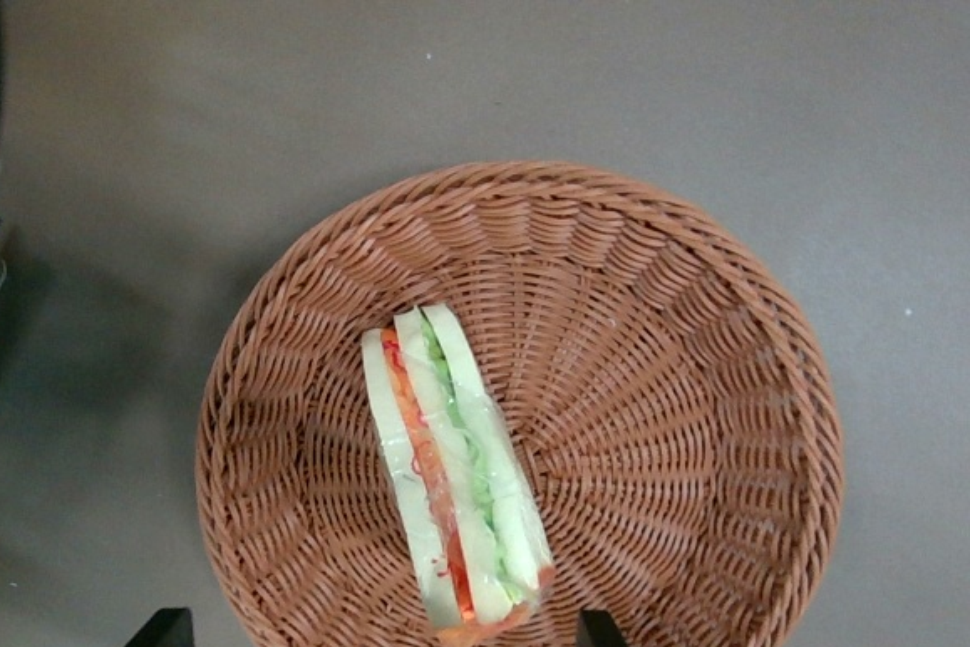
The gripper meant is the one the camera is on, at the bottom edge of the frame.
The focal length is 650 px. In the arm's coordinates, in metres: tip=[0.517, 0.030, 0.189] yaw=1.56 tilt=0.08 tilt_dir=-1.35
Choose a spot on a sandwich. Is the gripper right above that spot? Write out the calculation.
Sandwich: at (458, 493)
Where the gripper would land: (423, 503)
Gap right in the picture ~ 0.014 m
Gap up in the picture ~ 0.004 m
Picture right, in the arm's axes = (cos(yaw), sin(yaw)) = (cos(1.56), sin(1.56)) = (0.011, 1.000)
Picture up, in the arm's axes = (-sin(yaw), cos(yaw)) = (-1.000, 0.011)
Move = gap right * picture right + gap up * picture up = 0.014 * (0.011, 1.000) + 0.004 * (-1.000, 0.011) = (-0.004, 0.014) m
Goal = tip + move = (0.517, 0.030) + (-0.004, 0.014) = (0.513, 0.044) m
Length of the move = sqrt((-0.004)**2 + 0.014**2) = 0.015 m
Lined up (within 0.02 m)? 0.015 < 0.02, so yes
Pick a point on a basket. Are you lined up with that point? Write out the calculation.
Basket: at (686, 419)
Where the gripper would land: (423, 503)
Gap right in the picture ~ 0.124 m
Gap up in the picture ~ 0.017 m
Picture right, in the arm's axes = (cos(yaw), sin(yaw)) = (cos(1.56), sin(1.56)) = (0.011, 1.000)
Picture up, in the arm's axes = (-sin(yaw), cos(yaw)) = (-1.000, 0.011)
Move = gap right * picture right + gap up * picture up = 0.124 * (0.011, 1.000) + 0.017 * (-1.000, 0.011) = (-0.016, 0.124) m
Goal = tip + move = (0.517, 0.030) + (-0.016, 0.124) = (0.501, 0.154) m
Length of the move = sqrt((-0.016)**2 + 0.124**2) = 0.125 m
Lined up (within 0.02 m)? 0.125 >= 0.02, so no
